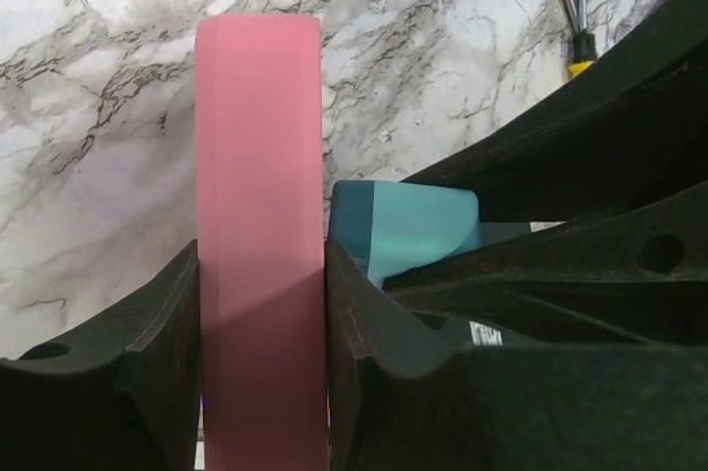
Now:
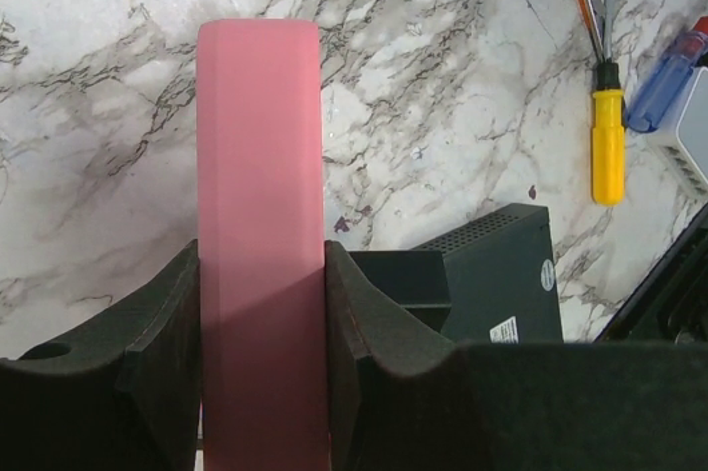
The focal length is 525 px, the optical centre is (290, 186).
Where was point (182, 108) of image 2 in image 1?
[130, 100]
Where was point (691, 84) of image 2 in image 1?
hidden
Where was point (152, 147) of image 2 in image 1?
[100, 142]
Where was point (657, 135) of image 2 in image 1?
hidden
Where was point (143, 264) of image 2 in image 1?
[97, 265]
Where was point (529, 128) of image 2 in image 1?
[504, 105]
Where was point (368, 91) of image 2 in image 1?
[330, 73]
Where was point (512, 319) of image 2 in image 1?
hidden
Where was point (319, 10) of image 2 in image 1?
out of view
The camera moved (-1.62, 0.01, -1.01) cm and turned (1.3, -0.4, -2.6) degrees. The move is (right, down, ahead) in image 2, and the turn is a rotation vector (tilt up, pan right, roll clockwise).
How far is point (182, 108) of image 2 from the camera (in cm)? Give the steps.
Match in image 1: (130, 100)
Lens distortion: small
With the camera's turn undone = (130, 100) rotated by (-1.3, 0.4, 2.6) degrees = (138, 105)
Disparity in x = 138 - 182 = -44 px
Pixels from centre = 138 - 290 = -152 px
Depth = (focal length * move right - pixels from centre * move ahead) / disparity = (525 * (-1.62) - (-152) * (-1.01)) / (-44) = (-850.5 - 153.52) / (-44) = -1004.02 / (-44) = 22.8 cm
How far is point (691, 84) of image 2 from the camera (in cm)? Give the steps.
Match in image 1: hidden, so can't triangulate
Estimated depth ~ 39.4 cm
